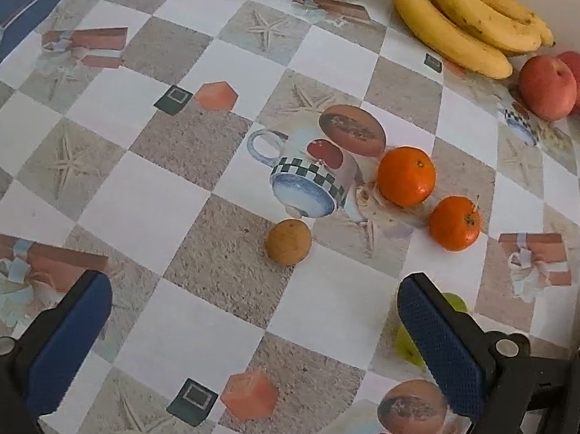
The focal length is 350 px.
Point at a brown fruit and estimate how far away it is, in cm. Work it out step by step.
Pixel: (288, 241)
Opposite edges: (280, 265), (296, 219)
Size in the image = √((296 − 280)² + (265 − 219)²) = 49 px
True size ≈ 2.7 cm
Distance = focal length × true size ÷ size in the image = 350 × 2.7 ÷ 49 = 19.3 cm
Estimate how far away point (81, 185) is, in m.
0.211
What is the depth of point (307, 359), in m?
0.174
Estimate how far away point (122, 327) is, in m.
0.174
